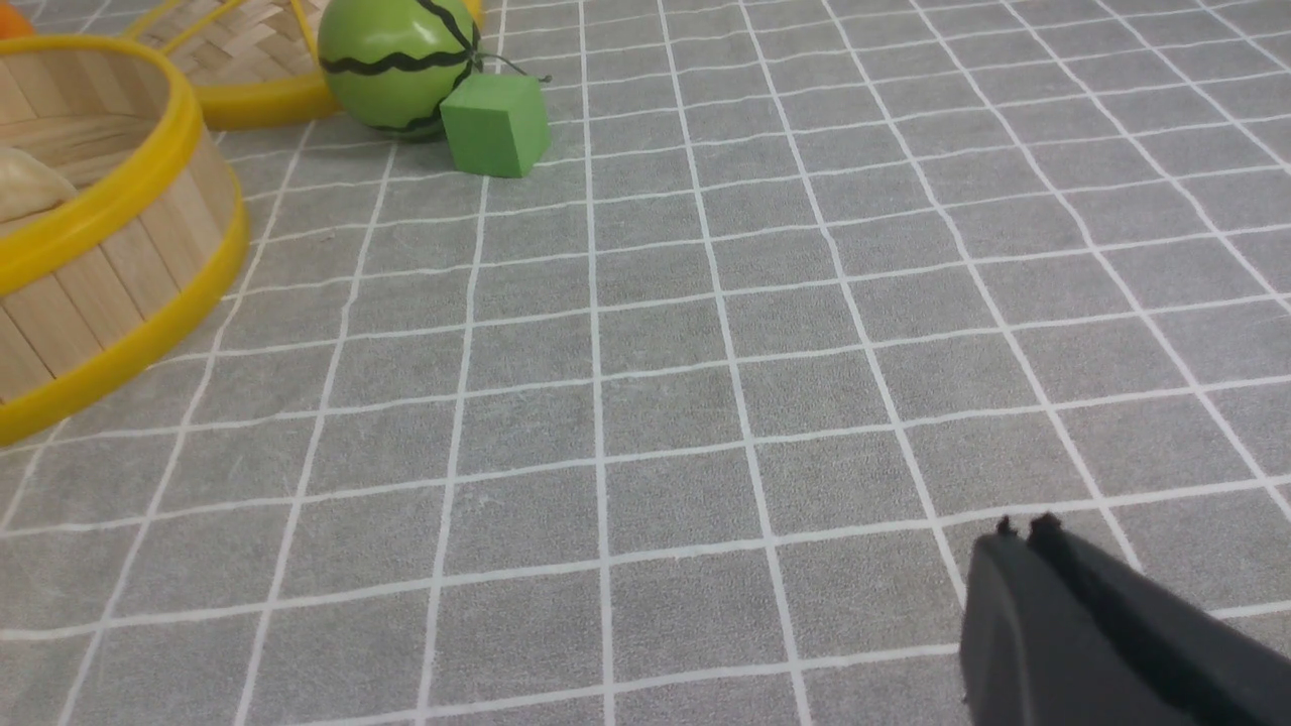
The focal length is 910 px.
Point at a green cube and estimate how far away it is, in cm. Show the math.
Pixel: (495, 109)
Endpoints: (444, 125), (548, 125)
Apparent span = 548 - 444 = 104 px
Actual span: about 4.8 cm
Depth = focal length * actual span / apparent span = 910 * 4.8 / 104 = 42.0 cm
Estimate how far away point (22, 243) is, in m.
0.300
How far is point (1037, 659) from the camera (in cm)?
8.5
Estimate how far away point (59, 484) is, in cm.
31.4
